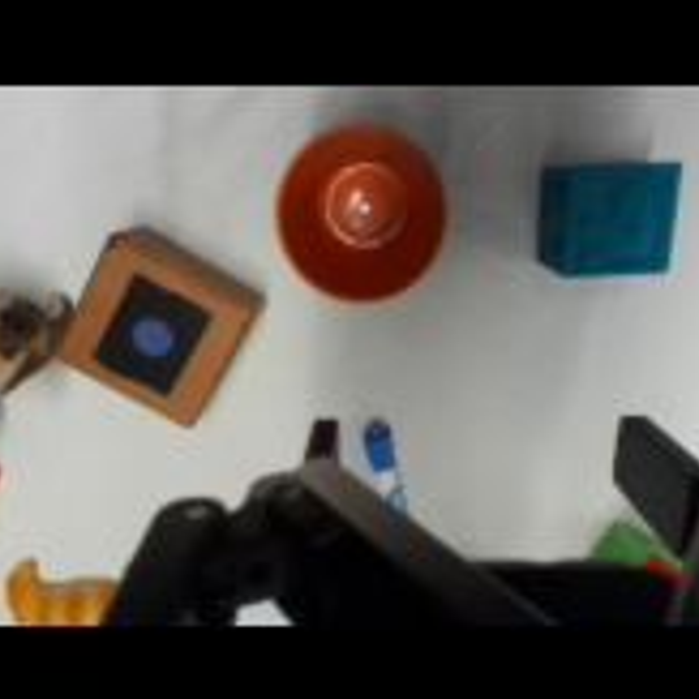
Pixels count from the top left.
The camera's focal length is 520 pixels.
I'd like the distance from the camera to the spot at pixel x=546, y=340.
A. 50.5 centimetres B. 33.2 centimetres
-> B.
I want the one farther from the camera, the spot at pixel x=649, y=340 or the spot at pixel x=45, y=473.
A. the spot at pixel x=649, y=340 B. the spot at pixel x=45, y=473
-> B.
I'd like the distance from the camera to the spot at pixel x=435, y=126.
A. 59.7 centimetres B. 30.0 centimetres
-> B.
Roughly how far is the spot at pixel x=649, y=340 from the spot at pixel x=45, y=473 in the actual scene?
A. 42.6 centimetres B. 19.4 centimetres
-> A.
